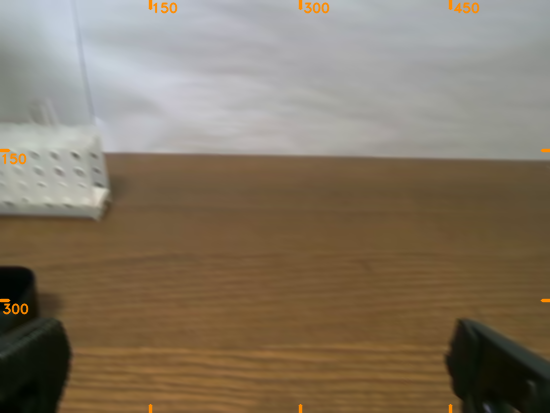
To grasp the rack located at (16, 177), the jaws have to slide left.
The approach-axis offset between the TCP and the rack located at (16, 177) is 33 cm.
